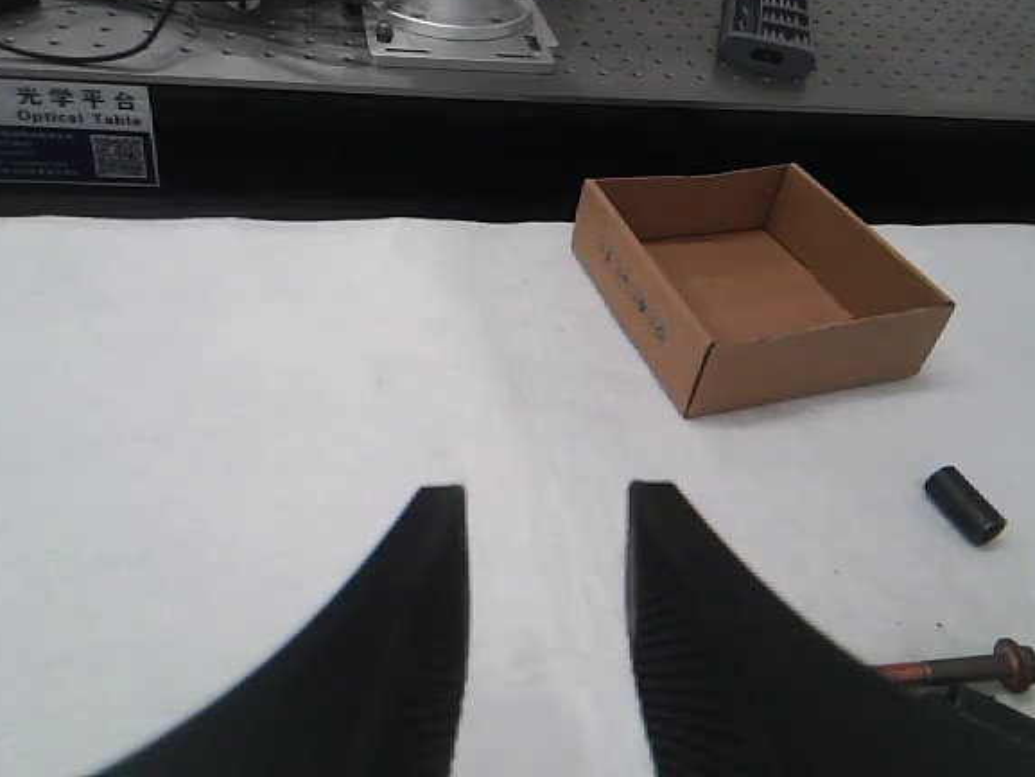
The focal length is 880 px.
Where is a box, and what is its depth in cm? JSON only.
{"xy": [745, 282], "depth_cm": 53.8}
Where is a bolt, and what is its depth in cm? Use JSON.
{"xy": [1012, 664], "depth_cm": 34.2}
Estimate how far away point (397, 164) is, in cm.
59.1
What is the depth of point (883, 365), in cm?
47.2
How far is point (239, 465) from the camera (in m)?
0.382
